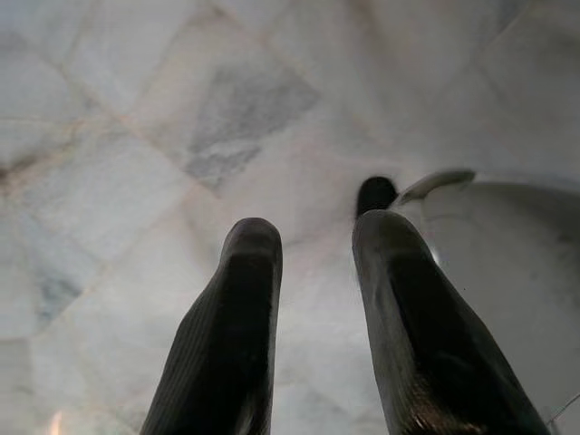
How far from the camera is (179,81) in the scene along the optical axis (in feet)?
2.06

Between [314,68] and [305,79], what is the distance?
0.02 metres

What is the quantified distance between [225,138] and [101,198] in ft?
0.83

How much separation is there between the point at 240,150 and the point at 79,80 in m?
0.31

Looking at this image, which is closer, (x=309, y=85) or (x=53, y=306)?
(x=309, y=85)

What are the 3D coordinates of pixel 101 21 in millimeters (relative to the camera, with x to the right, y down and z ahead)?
(-332, -339, 636)

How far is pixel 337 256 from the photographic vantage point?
630mm

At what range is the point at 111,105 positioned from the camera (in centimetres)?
64.1

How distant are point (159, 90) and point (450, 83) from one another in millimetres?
487

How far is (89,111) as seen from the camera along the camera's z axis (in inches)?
25.41

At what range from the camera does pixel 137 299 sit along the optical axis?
0.67 m

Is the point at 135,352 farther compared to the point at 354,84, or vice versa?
the point at 135,352

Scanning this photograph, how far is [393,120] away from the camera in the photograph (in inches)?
23.77

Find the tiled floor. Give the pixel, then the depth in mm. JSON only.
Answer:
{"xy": [136, 136], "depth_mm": 642}

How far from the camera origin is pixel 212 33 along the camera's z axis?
620mm

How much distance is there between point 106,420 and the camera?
2.313 ft

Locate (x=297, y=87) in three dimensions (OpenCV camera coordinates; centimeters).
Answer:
(0.8, -21.5, 61.3)
